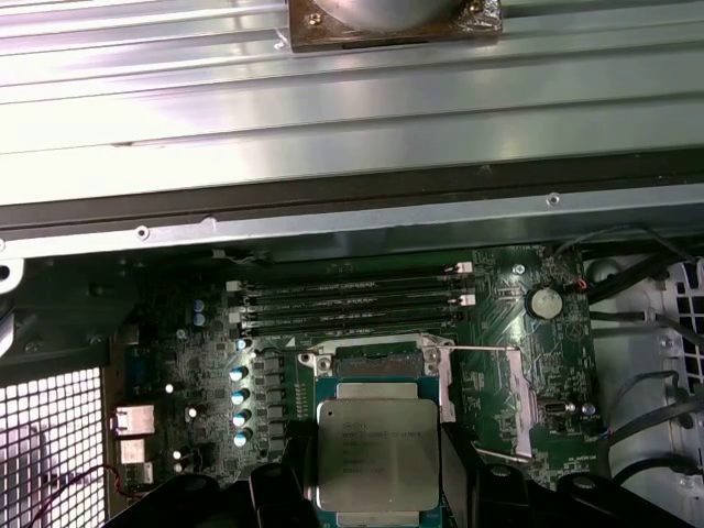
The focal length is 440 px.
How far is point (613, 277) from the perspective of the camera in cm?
29.7

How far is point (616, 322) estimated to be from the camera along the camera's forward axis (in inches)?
11.87

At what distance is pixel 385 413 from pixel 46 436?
17.0 centimetres

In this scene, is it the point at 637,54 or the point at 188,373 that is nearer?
the point at 188,373

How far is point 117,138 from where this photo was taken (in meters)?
0.324

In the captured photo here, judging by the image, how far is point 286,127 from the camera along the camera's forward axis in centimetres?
32.3

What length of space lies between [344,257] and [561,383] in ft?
0.540

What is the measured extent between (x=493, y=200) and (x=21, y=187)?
343 millimetres

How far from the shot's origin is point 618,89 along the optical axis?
0.315m

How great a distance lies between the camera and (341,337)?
28.8 cm

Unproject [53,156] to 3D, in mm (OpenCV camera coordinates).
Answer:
(-224, -85, 323)

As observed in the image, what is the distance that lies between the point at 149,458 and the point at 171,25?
12.32 inches

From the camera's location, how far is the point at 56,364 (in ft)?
0.715

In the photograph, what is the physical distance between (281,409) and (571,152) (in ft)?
0.889

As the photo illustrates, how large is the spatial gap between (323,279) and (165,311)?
4.31 inches

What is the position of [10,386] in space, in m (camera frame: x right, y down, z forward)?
(-0.150, 0.051, 0.189)

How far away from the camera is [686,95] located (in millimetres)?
312

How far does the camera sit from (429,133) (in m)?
0.318

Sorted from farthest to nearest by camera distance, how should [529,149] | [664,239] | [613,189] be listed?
[529,149] > [664,239] > [613,189]

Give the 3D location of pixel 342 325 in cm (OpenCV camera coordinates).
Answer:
(-0.6, 3.6, 28.8)

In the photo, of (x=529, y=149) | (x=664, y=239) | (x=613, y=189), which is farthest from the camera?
(x=529, y=149)

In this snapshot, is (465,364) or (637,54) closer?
(465,364)

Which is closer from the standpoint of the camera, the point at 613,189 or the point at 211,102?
the point at 613,189
